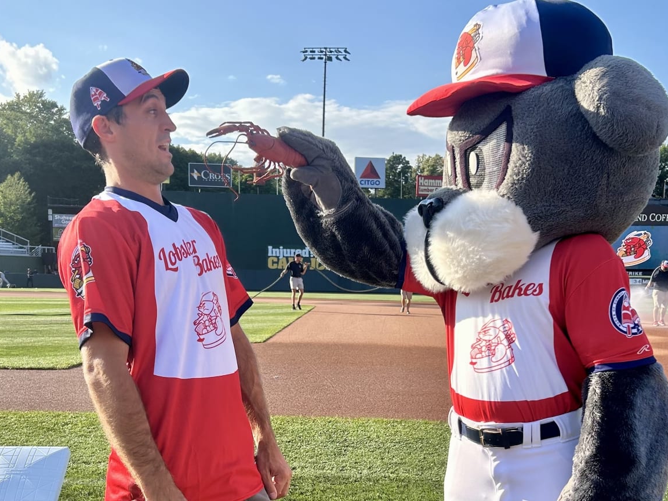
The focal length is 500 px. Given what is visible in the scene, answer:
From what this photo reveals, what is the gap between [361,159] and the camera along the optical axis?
28.3 metres

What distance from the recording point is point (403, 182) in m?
54.2

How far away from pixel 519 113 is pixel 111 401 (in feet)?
5.01

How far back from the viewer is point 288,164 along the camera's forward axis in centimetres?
176

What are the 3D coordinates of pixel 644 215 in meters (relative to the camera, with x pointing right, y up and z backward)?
(14.42, 1.60, -22.76)

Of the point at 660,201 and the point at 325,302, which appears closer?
the point at 325,302

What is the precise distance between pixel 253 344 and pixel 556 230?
7.84m

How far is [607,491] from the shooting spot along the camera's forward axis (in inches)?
48.3

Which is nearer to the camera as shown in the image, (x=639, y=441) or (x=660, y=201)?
(x=639, y=441)

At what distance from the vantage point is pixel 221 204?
23.8 metres

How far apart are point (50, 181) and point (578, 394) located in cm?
5335

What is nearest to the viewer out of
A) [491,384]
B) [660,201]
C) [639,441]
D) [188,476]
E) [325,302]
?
[639,441]

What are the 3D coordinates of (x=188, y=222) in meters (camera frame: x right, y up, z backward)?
(-0.58, 0.11, -2.04)

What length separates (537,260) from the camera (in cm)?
147

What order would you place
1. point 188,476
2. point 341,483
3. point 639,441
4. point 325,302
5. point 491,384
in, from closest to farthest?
point 639,441 → point 491,384 → point 188,476 → point 341,483 → point 325,302

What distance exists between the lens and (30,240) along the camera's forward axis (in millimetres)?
41288

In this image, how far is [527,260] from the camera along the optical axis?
1.42 meters

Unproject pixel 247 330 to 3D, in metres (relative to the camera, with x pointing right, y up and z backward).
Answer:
(-1.79, -1.68, -10.63)

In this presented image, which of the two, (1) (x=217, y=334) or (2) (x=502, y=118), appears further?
(1) (x=217, y=334)

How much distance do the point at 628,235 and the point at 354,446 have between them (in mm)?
21264

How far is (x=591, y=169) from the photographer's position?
1.42 metres

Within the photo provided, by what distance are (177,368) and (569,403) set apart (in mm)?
1256

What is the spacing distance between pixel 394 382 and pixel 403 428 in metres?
1.87
